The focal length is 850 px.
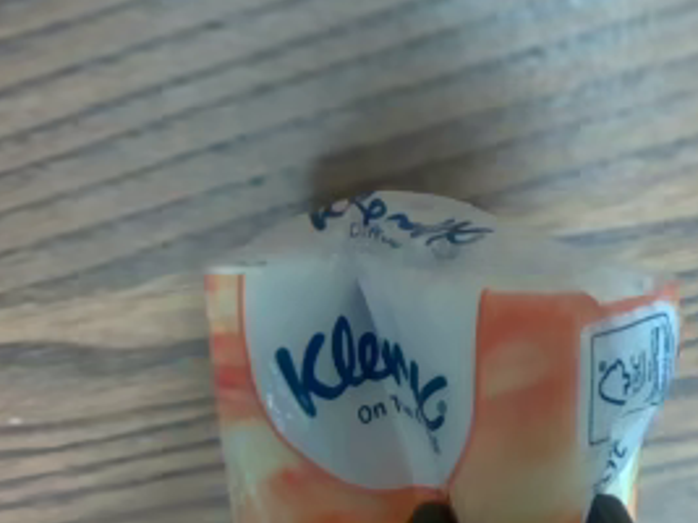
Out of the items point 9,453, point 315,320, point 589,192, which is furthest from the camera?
point 9,453

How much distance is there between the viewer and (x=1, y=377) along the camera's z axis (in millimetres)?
167

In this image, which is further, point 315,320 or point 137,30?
point 137,30

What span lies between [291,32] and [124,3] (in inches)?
1.13

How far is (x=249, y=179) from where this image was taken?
0.156m

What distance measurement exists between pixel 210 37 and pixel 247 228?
34 mm

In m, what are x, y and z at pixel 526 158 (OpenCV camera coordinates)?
(0.032, -0.019, 0.149)

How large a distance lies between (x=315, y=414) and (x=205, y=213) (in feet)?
0.154

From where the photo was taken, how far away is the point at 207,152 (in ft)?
0.510

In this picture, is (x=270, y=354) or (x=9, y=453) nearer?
(x=270, y=354)

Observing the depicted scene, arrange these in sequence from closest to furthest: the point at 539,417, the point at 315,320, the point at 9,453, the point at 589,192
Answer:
the point at 539,417
the point at 315,320
the point at 589,192
the point at 9,453

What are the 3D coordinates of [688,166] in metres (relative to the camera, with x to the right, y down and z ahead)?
(0.061, -0.017, 0.146)

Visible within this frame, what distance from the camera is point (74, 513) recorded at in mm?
170

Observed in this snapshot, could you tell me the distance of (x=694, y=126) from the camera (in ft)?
0.474

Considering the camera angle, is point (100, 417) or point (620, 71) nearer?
point (620, 71)

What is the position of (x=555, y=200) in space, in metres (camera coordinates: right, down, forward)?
(0.037, -0.011, 0.150)

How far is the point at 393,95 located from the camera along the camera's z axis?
0.492 feet

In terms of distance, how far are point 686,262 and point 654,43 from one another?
0.040 metres

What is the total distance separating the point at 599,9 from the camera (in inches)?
5.64

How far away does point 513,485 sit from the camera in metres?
0.077

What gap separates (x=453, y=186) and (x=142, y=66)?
0.058m

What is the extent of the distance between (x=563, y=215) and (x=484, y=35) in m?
0.035

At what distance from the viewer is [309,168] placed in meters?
0.154
